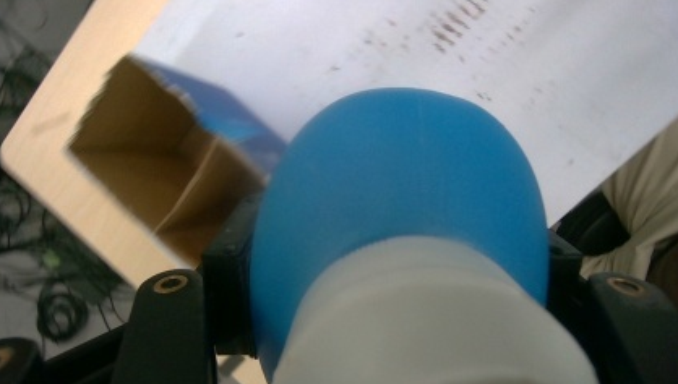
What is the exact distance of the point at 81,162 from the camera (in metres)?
0.281

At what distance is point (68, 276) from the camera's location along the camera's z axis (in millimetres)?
1133

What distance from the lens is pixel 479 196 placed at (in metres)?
0.080

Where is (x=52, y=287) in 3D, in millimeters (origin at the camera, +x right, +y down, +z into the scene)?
(-950, 318, 1151)

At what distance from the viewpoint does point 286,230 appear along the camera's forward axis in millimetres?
83

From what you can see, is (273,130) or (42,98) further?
(42,98)

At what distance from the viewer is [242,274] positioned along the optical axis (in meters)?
0.088

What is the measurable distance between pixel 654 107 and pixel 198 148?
51.5 centimetres

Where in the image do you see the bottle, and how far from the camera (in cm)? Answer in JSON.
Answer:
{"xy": [401, 211], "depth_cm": 7.7}

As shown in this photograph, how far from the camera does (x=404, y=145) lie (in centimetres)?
8.3

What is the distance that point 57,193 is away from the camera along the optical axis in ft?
1.554

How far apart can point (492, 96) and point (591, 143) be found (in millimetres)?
120

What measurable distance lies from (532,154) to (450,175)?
0.371m

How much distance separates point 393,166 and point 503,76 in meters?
0.370

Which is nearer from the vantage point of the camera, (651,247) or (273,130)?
(273,130)

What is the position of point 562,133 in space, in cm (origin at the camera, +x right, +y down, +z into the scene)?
(24.7, -6.5, 38.8)

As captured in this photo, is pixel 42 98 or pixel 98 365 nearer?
pixel 98 365

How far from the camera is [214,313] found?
8.7cm
